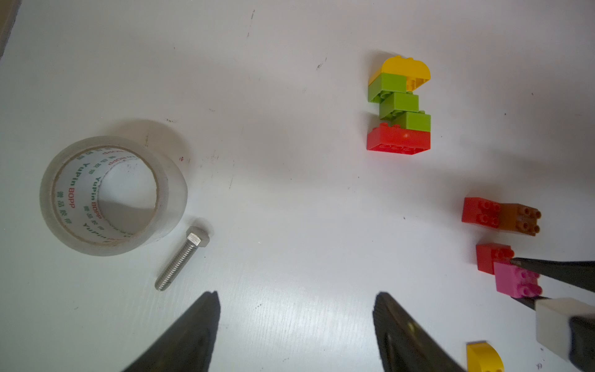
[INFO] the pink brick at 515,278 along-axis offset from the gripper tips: 100mm
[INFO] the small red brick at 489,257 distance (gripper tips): 296mm
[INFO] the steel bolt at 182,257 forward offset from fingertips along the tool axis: 94mm
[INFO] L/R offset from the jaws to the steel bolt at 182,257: 115mm left
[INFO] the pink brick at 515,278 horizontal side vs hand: right
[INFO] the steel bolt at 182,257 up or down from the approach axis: down
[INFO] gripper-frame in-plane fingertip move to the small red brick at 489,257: 243mm right / 106mm down
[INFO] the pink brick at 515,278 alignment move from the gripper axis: 245mm right / 103mm down
